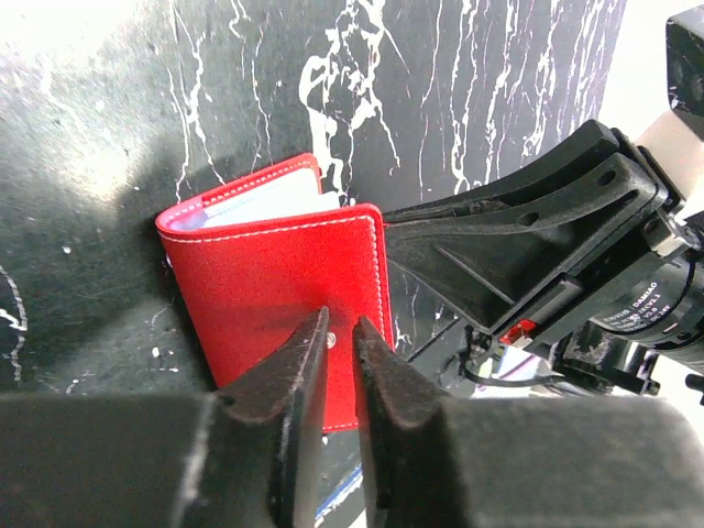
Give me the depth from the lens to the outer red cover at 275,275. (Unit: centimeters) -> 14.3
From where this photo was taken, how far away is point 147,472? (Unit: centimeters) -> 3.1
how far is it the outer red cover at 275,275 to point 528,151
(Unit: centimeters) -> 34.8
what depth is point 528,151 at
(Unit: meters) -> 0.407
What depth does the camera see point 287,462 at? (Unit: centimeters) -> 6.2
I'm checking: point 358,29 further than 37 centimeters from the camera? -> no
